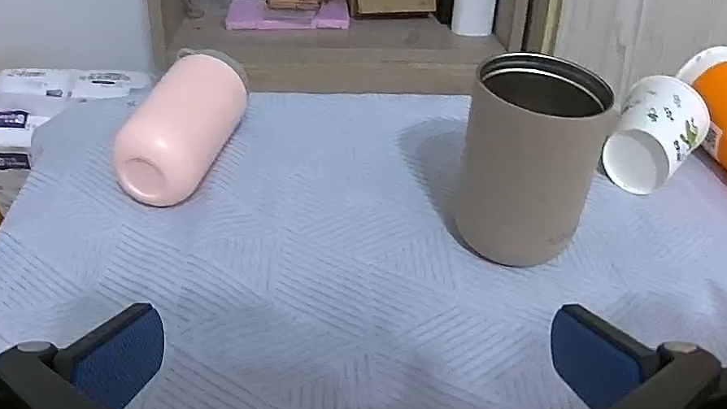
Which is horizontally closer to the image's left edge, the pink cup near [173, 137] or the white patterned cup near [661, 126]?
The pink cup.

Is this statement true or false: the pink cup near [173, 137] is not to the left of the white patterned cup near [661, 126]?
False.

